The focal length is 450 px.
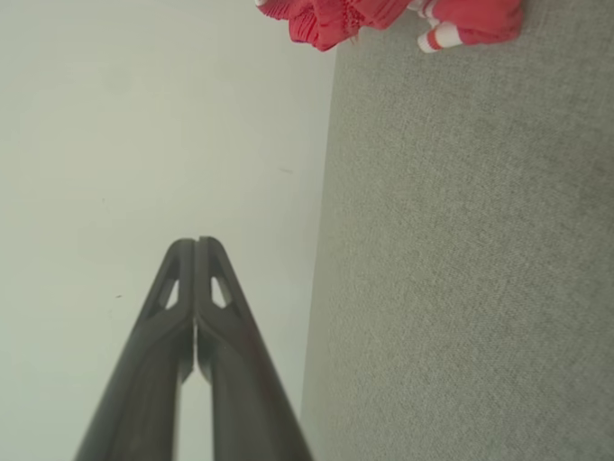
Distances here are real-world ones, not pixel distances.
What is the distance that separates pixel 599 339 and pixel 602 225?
0.123 ft

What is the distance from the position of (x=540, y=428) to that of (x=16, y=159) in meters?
0.516

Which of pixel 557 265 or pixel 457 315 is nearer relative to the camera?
pixel 557 265

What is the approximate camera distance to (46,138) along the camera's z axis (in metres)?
0.456

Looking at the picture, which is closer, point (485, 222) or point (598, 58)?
point (598, 58)

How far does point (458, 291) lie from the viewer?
0.762 feet

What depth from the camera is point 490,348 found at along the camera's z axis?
0.695ft

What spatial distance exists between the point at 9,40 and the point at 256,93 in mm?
274

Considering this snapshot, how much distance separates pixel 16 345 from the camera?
51.3cm

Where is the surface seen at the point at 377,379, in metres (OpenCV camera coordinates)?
(0.048, 0.104, 0.323)

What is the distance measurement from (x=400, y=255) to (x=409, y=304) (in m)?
0.030

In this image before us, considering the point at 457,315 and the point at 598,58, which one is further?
the point at 457,315

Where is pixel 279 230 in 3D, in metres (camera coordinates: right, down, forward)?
(-0.037, -0.001, 0.603)

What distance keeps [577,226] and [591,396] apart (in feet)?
0.187

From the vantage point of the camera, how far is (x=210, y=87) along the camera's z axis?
1.655 ft

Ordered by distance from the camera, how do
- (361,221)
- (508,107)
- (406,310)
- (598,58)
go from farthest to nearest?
(361,221) → (406,310) → (508,107) → (598,58)

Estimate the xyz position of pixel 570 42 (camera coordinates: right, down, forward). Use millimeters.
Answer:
(87, -63, 168)

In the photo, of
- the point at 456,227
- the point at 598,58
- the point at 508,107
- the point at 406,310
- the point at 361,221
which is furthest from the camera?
the point at 361,221

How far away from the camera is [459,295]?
0.231 meters

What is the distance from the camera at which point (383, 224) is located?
0.310m

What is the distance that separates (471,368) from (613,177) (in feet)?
0.351

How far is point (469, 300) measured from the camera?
0.225 meters

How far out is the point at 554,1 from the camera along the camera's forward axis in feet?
0.566
